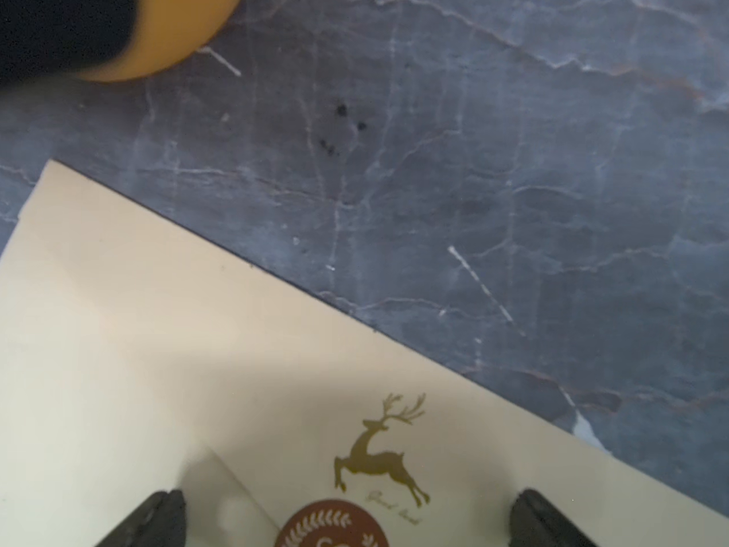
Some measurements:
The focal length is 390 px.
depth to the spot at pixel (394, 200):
103 millimetres.
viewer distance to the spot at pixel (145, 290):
98 millimetres.
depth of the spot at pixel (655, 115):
108 millimetres.
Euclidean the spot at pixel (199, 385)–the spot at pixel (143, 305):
24 millimetres.
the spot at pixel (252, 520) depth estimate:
94 millimetres.
